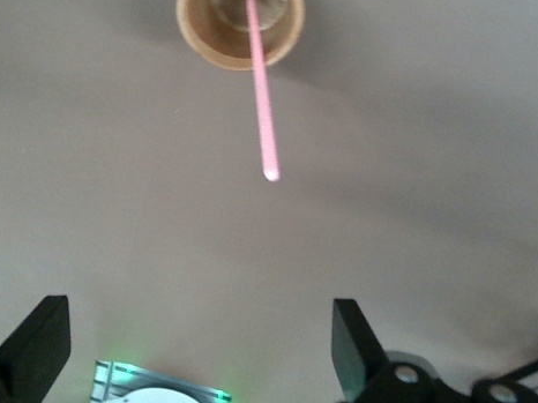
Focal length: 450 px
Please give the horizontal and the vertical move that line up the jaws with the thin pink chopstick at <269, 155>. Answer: 0.031 m right and 0.044 m up, roughly.
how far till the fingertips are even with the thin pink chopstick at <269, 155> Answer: 0.092 m or so.
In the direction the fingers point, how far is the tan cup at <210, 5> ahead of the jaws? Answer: The tan cup at <210, 5> is 0.241 m ahead.
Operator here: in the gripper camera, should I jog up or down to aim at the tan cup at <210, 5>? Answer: Move up in the image.
